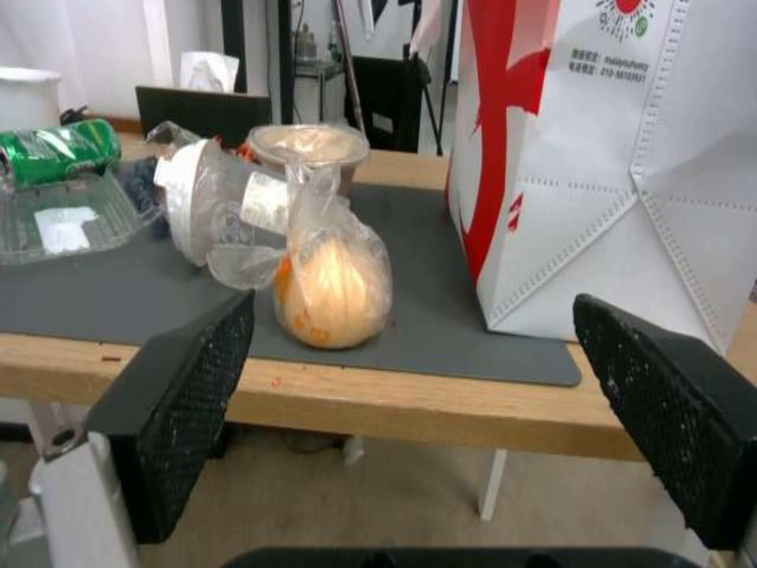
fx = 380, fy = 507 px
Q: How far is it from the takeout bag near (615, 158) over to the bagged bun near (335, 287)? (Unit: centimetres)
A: 20.8 centimetres
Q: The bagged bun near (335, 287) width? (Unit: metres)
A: 0.079 metres
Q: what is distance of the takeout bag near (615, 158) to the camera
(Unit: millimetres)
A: 264 millimetres
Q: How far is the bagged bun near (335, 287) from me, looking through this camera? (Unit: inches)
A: 10.7 inches
